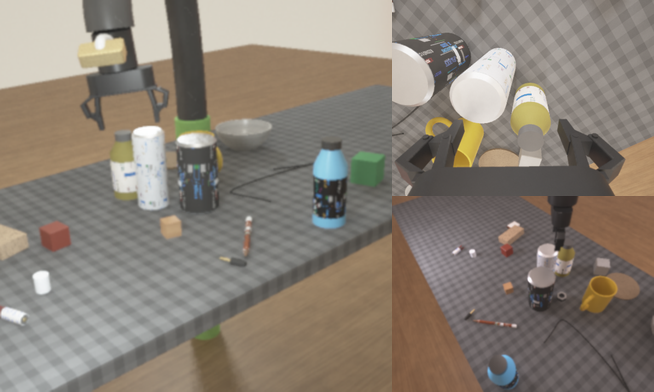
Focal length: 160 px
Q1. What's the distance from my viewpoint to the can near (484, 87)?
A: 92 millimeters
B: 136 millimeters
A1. B

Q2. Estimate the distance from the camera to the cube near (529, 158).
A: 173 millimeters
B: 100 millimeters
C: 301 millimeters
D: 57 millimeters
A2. C

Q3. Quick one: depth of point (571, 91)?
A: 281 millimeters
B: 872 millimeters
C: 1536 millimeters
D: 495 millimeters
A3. A

